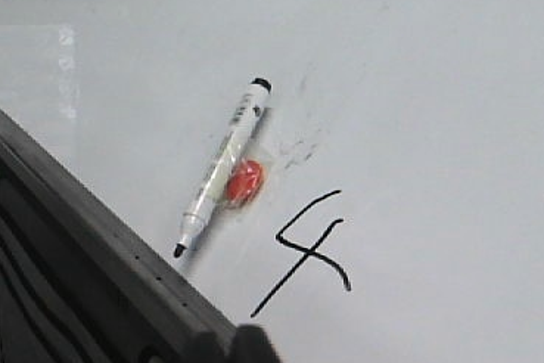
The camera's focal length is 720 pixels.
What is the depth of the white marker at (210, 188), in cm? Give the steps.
Physical span ≈ 12.9 cm
Endpoints: (176, 257), (265, 80)
Apparent span = √((265 − 176)² + (257 − 80)²) = 198 px
Depth = focal length × physical span ÷ apparent span = 720 × 12.9 ÷ 198 = 46.9 cm
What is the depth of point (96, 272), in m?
0.553
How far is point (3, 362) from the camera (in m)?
0.983
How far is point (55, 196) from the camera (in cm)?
55.5
